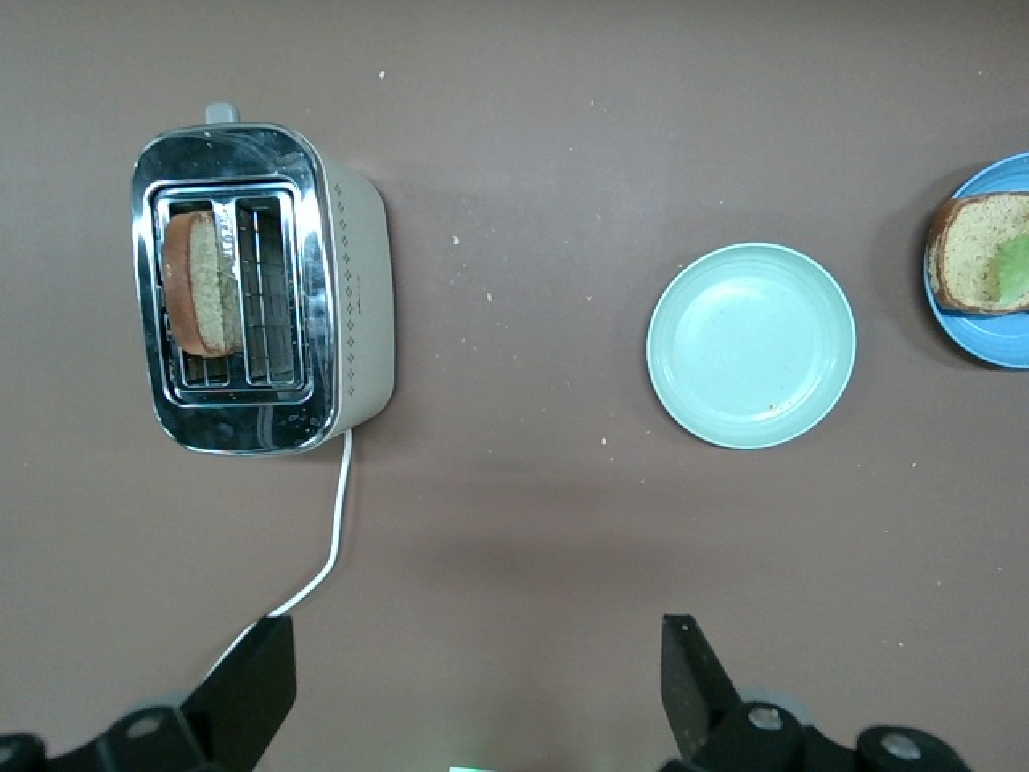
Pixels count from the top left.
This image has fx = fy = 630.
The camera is 633 millimeters above the table.
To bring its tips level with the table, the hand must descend 479 millimeters.
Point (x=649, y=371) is 22 millimeters above the table.
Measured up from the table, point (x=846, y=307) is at 24 millimeters.
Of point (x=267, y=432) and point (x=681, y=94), point (x=267, y=432) is higher.
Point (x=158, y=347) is 185 millimeters above the table.
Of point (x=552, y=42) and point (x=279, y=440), point (x=279, y=440) is higher.
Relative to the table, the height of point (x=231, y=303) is 183 millimeters.
